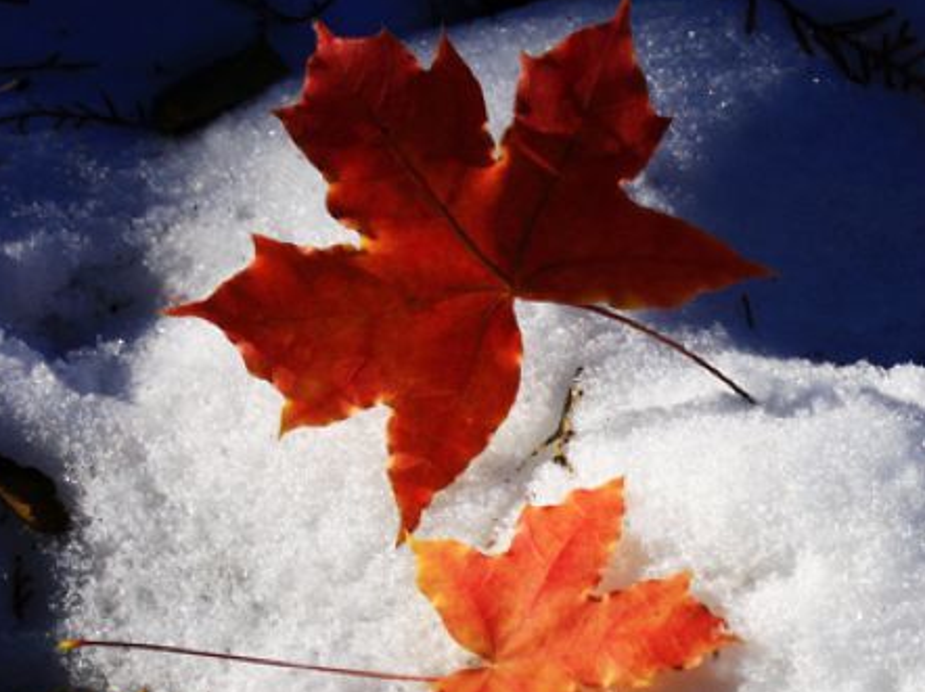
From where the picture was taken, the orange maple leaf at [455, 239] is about 13.7 inches away.
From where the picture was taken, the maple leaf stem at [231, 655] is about 13.8 inches away.
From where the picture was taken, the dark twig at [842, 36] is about 16.7 inches away.
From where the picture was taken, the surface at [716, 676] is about 13.2 inches away.
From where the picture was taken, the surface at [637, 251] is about 13.9 inches away.
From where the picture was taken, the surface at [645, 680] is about 13.0 inches away.
